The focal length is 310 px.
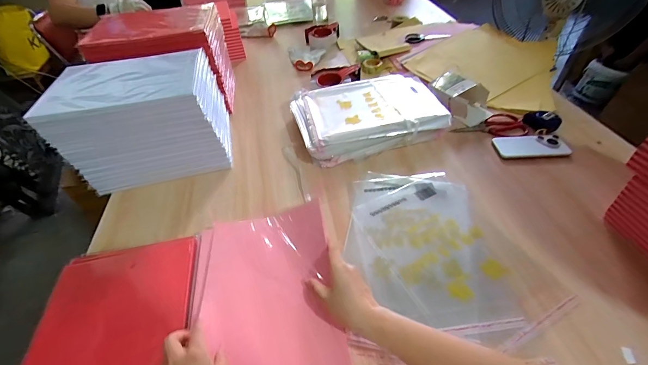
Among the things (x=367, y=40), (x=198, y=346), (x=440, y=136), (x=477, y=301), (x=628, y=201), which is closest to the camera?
(x=198, y=346)

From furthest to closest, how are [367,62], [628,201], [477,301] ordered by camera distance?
1. [367,62]
2. [628,201]
3. [477,301]

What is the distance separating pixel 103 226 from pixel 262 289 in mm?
409

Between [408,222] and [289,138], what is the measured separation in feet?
1.280

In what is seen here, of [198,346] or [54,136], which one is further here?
[54,136]

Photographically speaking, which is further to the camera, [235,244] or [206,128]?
[206,128]

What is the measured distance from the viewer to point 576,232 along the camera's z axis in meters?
0.591

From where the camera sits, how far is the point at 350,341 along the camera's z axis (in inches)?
18.17

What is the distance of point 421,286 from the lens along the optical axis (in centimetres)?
51.4

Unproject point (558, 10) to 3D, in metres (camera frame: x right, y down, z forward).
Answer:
(0.812, -0.597, 1.043)

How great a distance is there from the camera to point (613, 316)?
0.466 m

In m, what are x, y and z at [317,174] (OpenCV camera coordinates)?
(-0.015, -0.019, 0.717)

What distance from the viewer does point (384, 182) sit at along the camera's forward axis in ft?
2.243

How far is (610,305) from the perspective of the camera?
0.477 metres

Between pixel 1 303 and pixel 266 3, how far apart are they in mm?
1946

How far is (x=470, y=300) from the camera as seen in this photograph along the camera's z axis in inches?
19.47

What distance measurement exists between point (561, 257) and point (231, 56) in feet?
3.909

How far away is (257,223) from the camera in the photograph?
0.576 metres

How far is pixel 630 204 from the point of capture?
54.6cm

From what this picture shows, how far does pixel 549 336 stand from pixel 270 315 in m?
0.412

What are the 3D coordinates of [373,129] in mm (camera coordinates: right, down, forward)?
(119, -128, 737)

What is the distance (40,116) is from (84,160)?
0.115 m

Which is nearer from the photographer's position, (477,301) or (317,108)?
(477,301)
